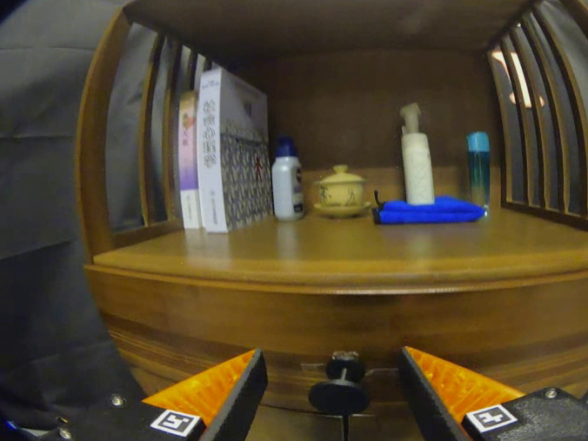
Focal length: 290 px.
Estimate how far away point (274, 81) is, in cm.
48.1
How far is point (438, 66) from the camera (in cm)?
42.5
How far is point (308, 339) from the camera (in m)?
0.184
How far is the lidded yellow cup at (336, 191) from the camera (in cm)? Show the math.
True size ≈ 6.8 cm
Opposite edges: (316, 191), (364, 191)
Size in pixels = 364 - 316 = 48 px
Distance = focal length * true size / size in pixels = 290 * 6.8 / 48 = 41.1 cm
